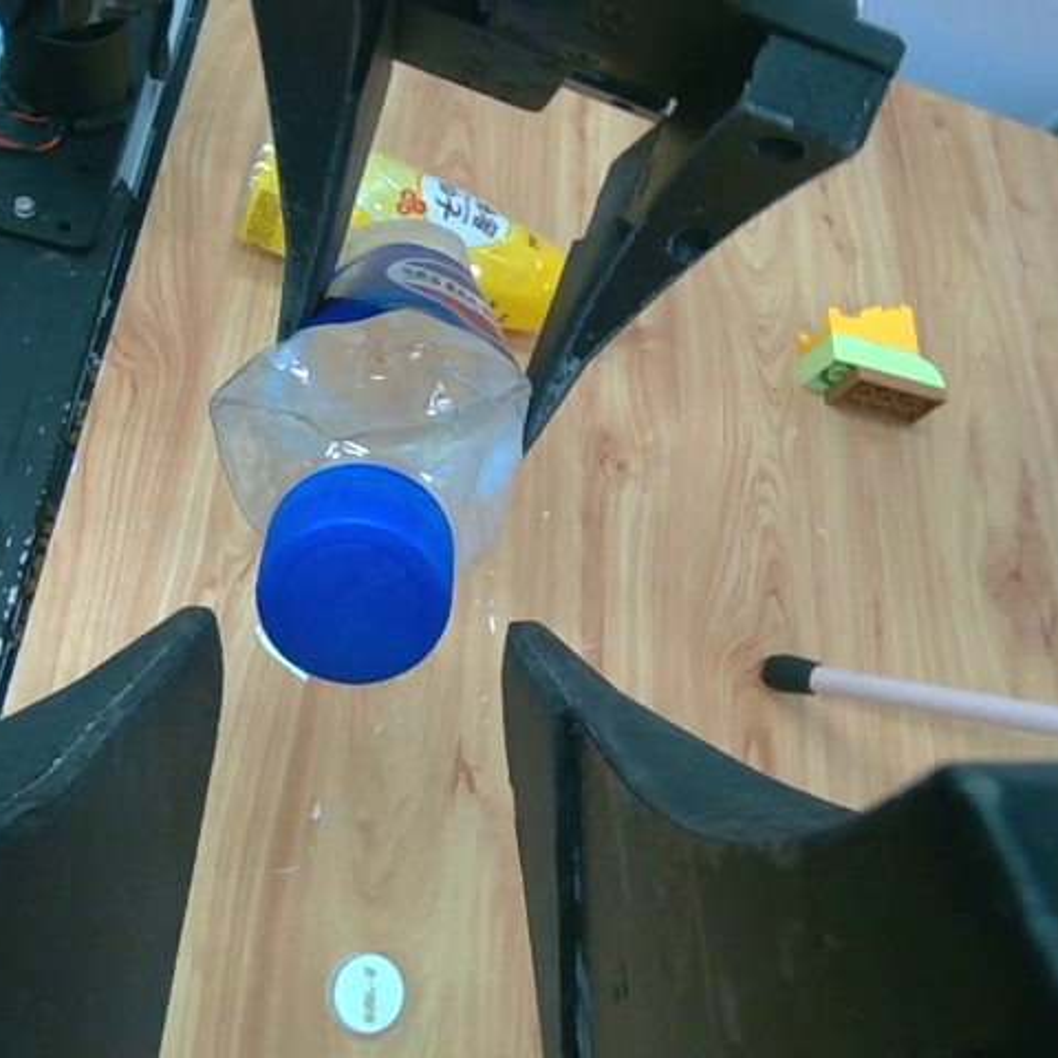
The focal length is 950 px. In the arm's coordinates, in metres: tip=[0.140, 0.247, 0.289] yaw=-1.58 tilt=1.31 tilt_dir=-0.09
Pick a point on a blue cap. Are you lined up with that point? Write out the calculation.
Blue cap: at (355, 571)
Spot straight below the gripper: (358, 638)
Gap right in the image ≈ -0.005 m
Gap up in the image ≈ 0.004 m
Image right, in the arm's axes = (cos(yaw), sin(yaw)) = (cos(-1.58), sin(-1.58)) = (-0.009, -1.000)
Image up, in the arm's axes = (-sin(yaw), cos(yaw)) = (1.000, -0.009)
Move = gap right × image right + gap up × image up = -0.005 × (-0.009, -1.000) + 0.004 × (1.000, -0.009) = (0.004, 0.005) m
New position = tip + move = (0.140, 0.247) + (0.004, 0.005) = (0.144, 0.252) m
Distance to move = √(0.004² + 0.005²) = 0.006 m
Lined up (within 0.02 m)? 0.006 < 0.02, so yes
